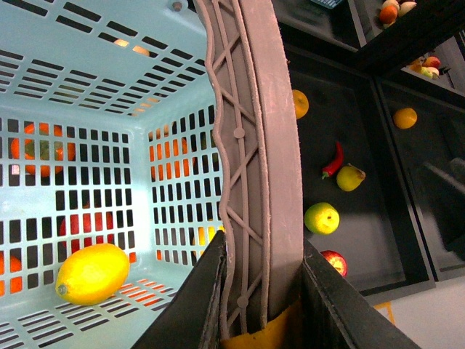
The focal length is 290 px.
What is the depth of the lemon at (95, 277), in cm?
28.0
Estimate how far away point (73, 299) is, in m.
0.264
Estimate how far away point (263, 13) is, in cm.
8.4
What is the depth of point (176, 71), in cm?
27.5
